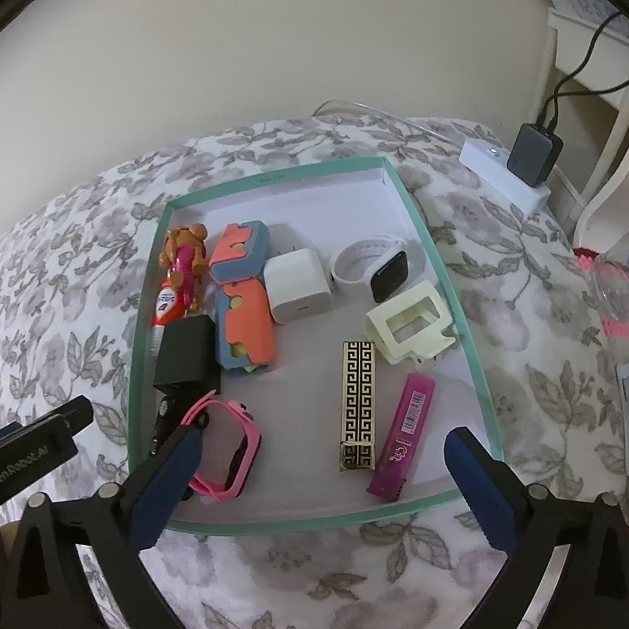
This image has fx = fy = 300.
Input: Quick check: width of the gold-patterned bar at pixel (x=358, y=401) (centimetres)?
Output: 2.0cm
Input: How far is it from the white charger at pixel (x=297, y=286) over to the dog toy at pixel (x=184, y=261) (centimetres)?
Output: 8.9cm
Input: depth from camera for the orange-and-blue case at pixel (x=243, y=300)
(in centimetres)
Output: 20.3cm
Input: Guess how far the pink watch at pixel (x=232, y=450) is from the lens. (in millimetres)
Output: 183mm
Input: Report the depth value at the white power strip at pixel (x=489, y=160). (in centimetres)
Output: 25.4cm
